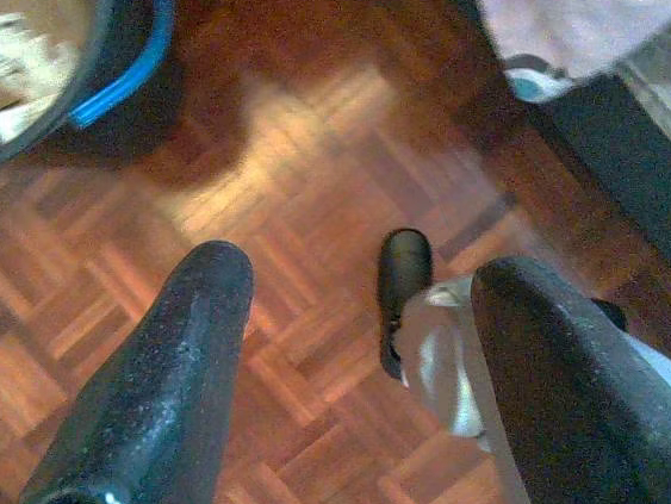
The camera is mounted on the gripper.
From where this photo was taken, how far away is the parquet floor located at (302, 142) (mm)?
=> Estimated at 644 millimetres.
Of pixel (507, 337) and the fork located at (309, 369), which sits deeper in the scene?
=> This image doesn't seem to have a fork in it.
